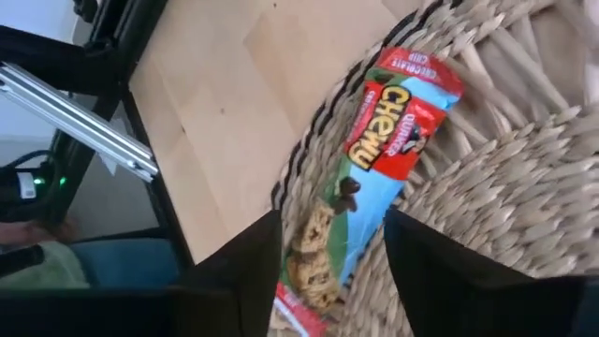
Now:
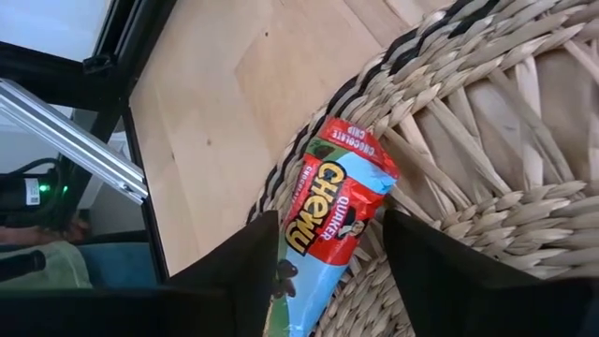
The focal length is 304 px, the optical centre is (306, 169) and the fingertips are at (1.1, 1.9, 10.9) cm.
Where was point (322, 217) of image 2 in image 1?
[388, 134]
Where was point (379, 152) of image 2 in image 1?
[444, 72]
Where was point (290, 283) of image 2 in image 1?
[353, 198]
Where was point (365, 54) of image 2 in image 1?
out of view
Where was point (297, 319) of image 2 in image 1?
[355, 237]
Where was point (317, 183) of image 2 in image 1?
[382, 104]
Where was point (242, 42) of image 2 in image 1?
[250, 16]
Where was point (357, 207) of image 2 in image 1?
[422, 123]
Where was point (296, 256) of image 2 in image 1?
[359, 173]
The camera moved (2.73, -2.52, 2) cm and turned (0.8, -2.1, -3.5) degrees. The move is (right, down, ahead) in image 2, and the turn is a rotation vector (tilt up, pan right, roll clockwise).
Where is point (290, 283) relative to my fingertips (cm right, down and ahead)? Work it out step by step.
In image 1: (353, 198)
Lens distortion: small
Corrected for the turn = (353, 198) rotated by (-0.8, 2.1, 3.5) degrees = (363, 206)
Parallax in y = 206 - 283 = -77 px
Pixels from centre = 206 - 169 = 37 px
Depth = (focal length · move down - pixels from centre · move ahead) / parallax = (304 · (-2.52) - 37 · 2) / (-77) = (-766.08 - 74) / (-77) = -840.08 / (-77) = 10.9 cm
Right of the camera = (x - centre x) · depth / focal length = (290 - 306) · 10.9 / 304 = -0.6 cm
Down from the camera = (y - centre y) · depth / focal length = (283 - 169) · 10.9 / 304 = 4.1 cm
Offset = (right, down, depth) - fingertips = (-0.6, 4.1, 10.9) - (1.1, 1.9, 10.9) = (-1.7, 2.2, 0.0) cm
Would the fingertips close on that exact spot? no
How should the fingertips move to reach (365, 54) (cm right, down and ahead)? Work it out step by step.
In image 1: out of view, so can't triangulate
Estimated depth ≈ 11.7 cm
Right of the camera = (x - centre x) · depth / focal length = (365 - 306) · 11.7 / 304 = 2.3 cm
Down from the camera = (y - centre y) · depth / focal length = (54 - 169) · 11.7 / 304 = -4.4 cm
Offset = (right, down, depth) - fingertips = (2.3, -4.4, 11.7) - (1.1, 1.9, 10.9) = (1.2, -6.3, 0.8) cm
Would the fingertips close on that exact spot? no
